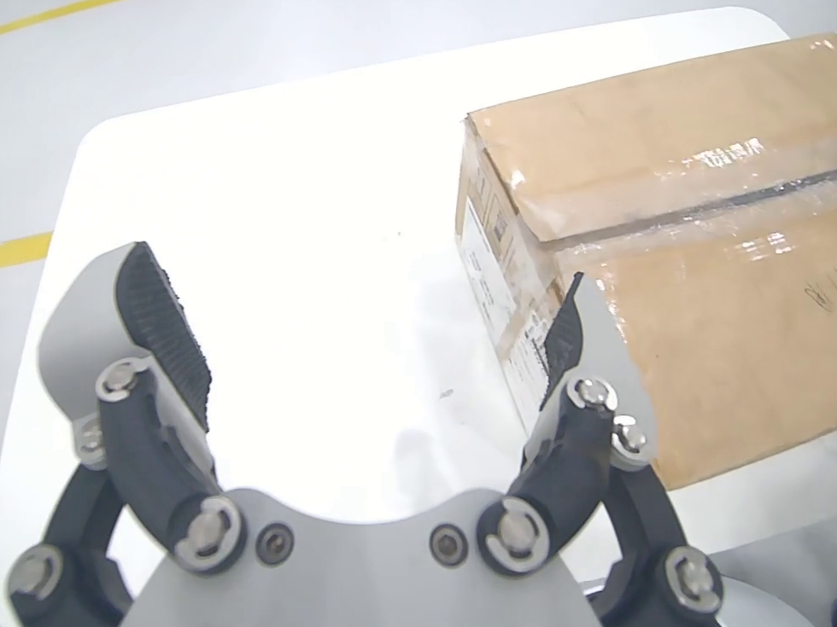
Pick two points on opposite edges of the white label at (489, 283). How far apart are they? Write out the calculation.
Real span ≈ 10.1 cm
Edge pixels: (464, 216), (505, 326)
Span in pixels = √((505 − 464)² + (326 − 216)²) = 117 px
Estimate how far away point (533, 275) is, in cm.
23.8
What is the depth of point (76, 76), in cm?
162.7
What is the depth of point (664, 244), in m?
0.220
